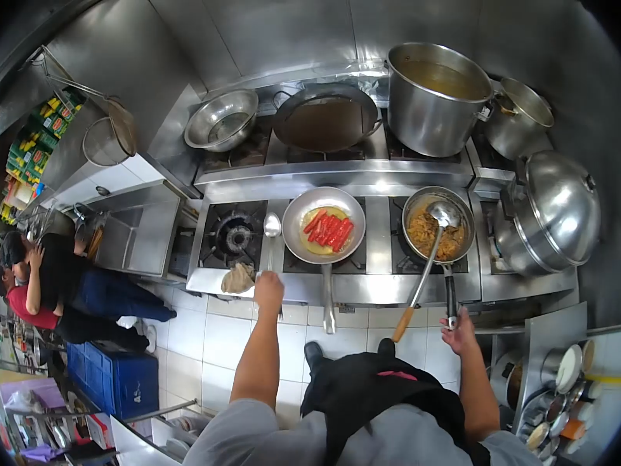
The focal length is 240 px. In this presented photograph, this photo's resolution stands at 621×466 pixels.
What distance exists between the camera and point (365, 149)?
2.767 feet

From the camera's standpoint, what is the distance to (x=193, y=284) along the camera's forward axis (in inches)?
35.55

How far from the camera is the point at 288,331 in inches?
56.06

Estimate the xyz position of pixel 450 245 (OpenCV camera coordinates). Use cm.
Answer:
(48.0, 3.9, 71.9)

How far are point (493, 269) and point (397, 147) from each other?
57.8 centimetres

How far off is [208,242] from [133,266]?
1.437 feet

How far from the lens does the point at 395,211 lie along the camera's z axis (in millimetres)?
841

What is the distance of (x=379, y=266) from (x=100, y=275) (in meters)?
1.541

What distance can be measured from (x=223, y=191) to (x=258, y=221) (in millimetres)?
243

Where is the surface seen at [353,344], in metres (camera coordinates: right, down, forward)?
(0.259, 0.665, 1.306)

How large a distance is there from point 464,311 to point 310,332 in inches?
40.69

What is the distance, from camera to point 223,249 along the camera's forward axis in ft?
3.315

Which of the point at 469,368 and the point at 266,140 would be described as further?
the point at 266,140

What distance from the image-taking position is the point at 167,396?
1.267 metres

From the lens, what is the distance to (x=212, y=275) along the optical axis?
0.903 m

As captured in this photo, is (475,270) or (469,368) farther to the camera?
(475,270)

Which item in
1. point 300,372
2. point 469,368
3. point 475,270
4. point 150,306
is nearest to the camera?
point 469,368

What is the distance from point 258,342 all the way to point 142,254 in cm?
81.9

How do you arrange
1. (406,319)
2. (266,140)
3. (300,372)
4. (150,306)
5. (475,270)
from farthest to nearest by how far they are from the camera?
(150,306) > (300,372) > (266,140) > (475,270) > (406,319)

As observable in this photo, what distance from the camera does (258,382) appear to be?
1.289 feet

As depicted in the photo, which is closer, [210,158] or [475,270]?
[475,270]

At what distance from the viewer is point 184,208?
3.513 ft

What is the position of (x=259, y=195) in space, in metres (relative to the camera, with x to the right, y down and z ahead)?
(-0.213, -0.159, 0.977)
